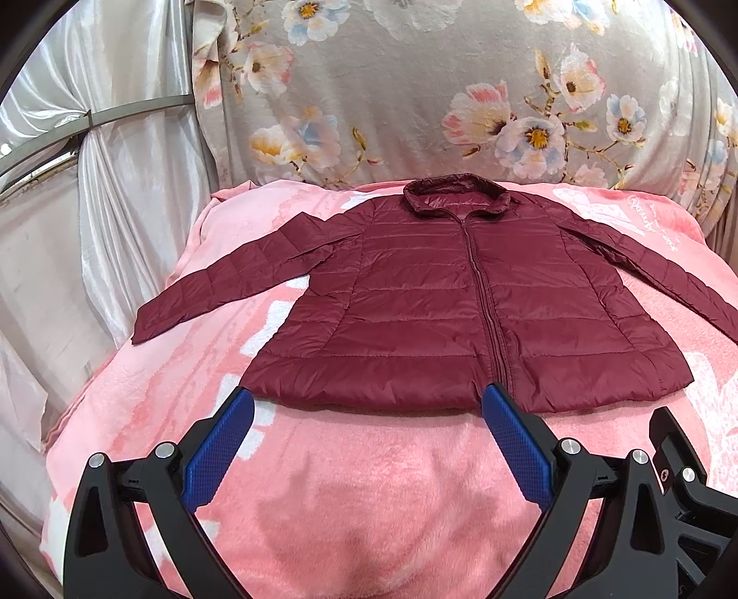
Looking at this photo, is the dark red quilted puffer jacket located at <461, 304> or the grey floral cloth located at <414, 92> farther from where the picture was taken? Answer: The grey floral cloth.
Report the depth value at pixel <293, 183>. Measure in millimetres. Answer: 750 mm.
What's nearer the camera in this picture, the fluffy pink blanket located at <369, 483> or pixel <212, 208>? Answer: The fluffy pink blanket located at <369, 483>.
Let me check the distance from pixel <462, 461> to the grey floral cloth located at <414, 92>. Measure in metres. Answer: 0.707 m.
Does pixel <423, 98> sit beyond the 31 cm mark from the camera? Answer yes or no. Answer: Yes.
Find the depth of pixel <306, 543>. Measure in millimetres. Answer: 158 mm.
